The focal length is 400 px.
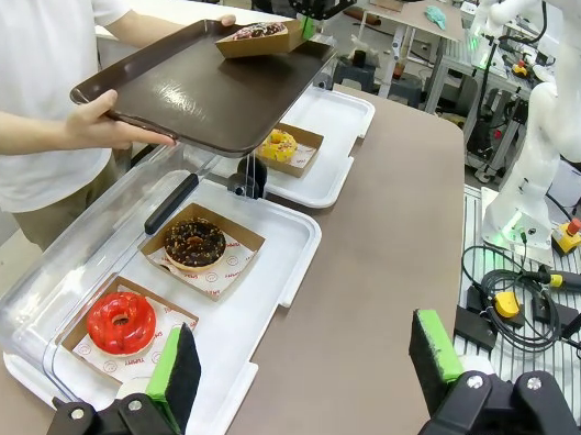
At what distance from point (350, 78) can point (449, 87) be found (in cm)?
90.0

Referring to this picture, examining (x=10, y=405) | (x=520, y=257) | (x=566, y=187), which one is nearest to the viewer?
(x=10, y=405)

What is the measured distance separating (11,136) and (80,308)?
0.304 m

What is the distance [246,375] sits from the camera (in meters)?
0.452

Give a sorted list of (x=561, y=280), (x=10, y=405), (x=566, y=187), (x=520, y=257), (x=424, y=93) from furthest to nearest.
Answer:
(x=424, y=93) → (x=566, y=187) → (x=520, y=257) → (x=561, y=280) → (x=10, y=405)

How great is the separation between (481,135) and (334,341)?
254.4cm

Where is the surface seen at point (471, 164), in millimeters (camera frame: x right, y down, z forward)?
(1258, -361, 2551)

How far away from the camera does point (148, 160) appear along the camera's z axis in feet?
1.542

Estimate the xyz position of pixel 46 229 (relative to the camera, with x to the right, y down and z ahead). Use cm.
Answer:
(-52.6, 2.7, 75.0)

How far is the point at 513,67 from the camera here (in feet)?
6.593

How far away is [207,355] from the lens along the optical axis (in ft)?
1.573

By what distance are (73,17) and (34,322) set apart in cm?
54.3

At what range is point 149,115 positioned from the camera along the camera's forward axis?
18.98 inches

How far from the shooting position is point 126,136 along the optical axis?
18.55 inches

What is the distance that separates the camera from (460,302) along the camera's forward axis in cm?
78.8

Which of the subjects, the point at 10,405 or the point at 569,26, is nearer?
the point at 10,405

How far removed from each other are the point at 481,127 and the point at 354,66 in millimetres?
1029

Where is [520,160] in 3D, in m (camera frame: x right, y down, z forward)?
(0.577, -0.138, 0.879)

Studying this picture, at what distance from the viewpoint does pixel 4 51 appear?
463mm

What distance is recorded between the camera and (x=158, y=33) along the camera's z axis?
2.358ft

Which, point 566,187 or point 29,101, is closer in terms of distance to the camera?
point 29,101

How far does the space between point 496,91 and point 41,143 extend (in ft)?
9.274

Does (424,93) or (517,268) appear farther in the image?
(424,93)
